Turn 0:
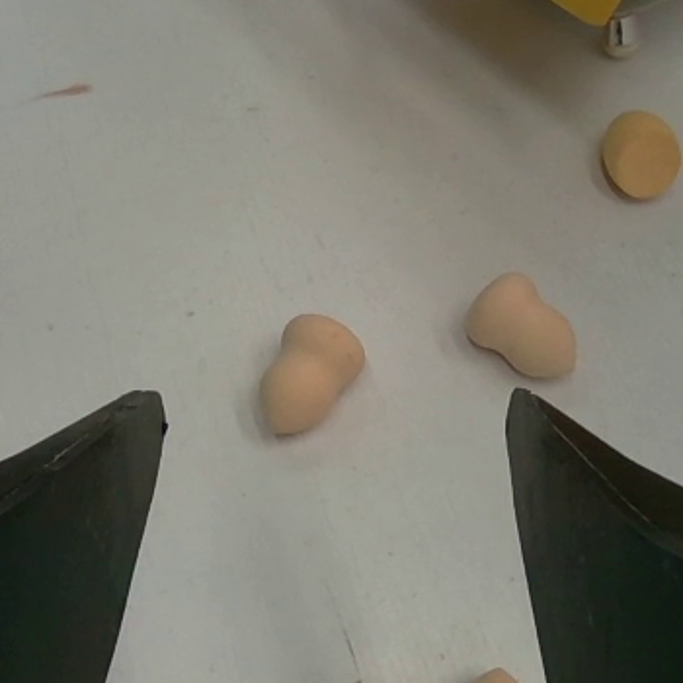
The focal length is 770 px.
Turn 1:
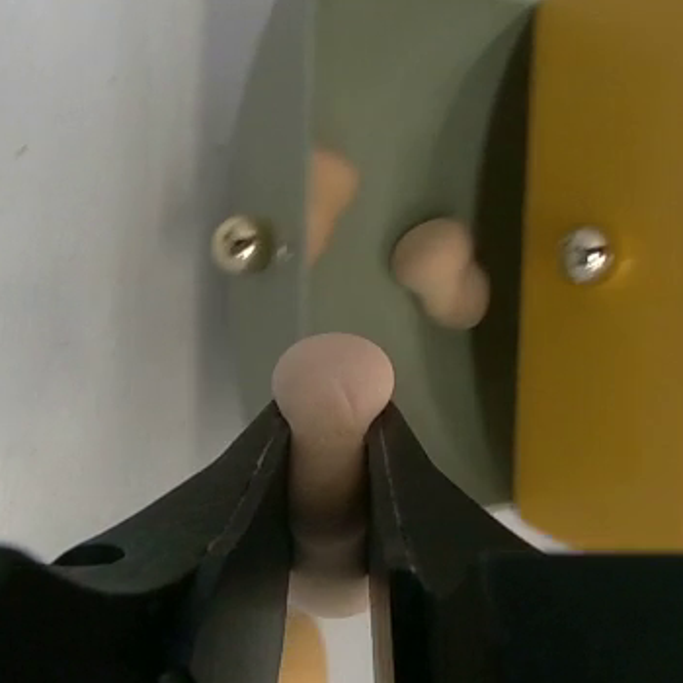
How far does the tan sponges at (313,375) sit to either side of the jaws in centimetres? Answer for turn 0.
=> Left by 1.7 centimeters.
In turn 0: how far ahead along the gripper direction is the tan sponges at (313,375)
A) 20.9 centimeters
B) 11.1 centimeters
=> B) 11.1 centimeters
